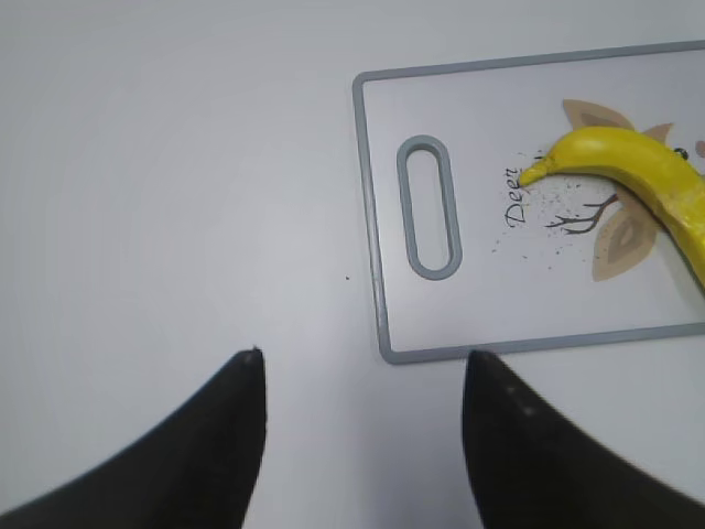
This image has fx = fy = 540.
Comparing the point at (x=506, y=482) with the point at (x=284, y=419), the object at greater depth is the point at (x=284, y=419).
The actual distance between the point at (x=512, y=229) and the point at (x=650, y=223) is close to 0.100 m.
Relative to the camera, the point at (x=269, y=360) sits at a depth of 0.392 m.
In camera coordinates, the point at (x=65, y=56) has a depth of 0.426 m.
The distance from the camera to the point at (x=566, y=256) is 0.395 m.
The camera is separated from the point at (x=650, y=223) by 0.398 m.
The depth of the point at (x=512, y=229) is 0.398 m.
